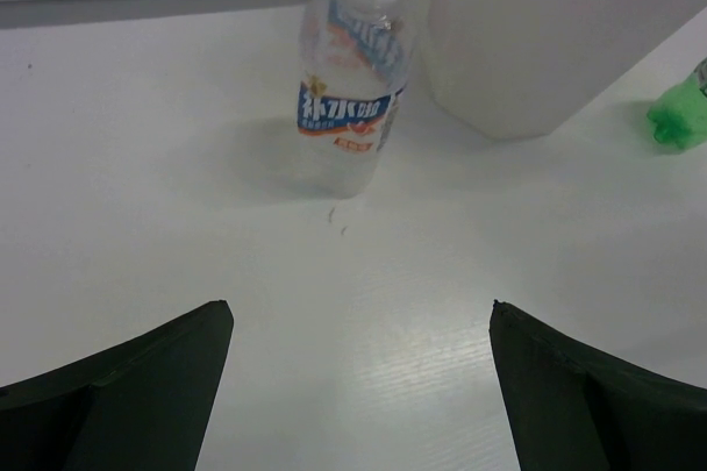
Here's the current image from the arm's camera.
(1) Along the approach direction, how far must the gripper still advance to reach the green bottle at column 697, row 87?
Solution: The green bottle at column 697, row 87: 0.289 metres.
(2) gripper pushed 0.09 metres where it points... still short of the bin at column 547, row 48?
Solution: yes
(3) For the bin at column 547, row 48, what's the left/right correction for the gripper?
Solution: Just about 0.124 metres to the right.
(4) State whether the green bottle at column 697, row 87 appears left or right of the gripper.
Solution: Right, that's it.
